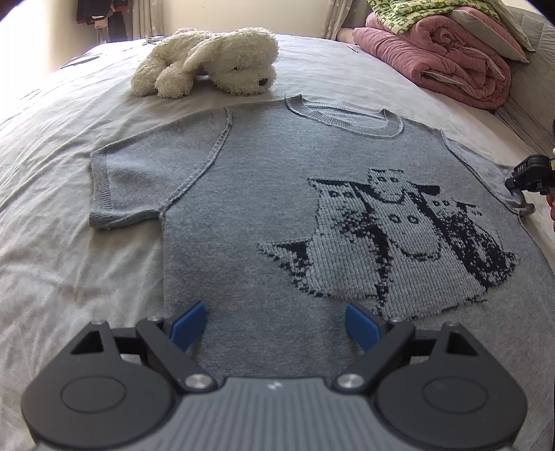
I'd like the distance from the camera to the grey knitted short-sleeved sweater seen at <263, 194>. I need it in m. 0.211
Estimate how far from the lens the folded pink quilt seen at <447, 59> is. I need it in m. 0.541
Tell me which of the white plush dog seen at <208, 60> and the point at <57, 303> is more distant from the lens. white plush dog seen at <208, 60>
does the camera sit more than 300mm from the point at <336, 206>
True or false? False.
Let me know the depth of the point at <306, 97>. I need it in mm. 370
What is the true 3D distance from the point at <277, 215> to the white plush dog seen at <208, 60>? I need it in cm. 29.0
